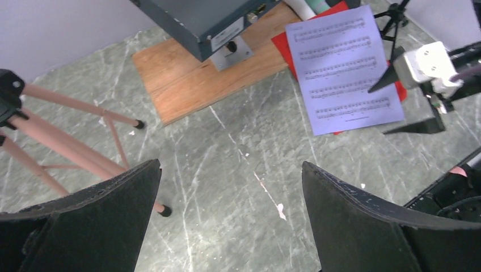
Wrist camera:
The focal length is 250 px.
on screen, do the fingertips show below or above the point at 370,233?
above
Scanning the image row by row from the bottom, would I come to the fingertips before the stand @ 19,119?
yes
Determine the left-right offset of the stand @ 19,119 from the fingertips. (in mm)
200 mm left
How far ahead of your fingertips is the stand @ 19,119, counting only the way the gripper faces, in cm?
roughly 7.2 cm
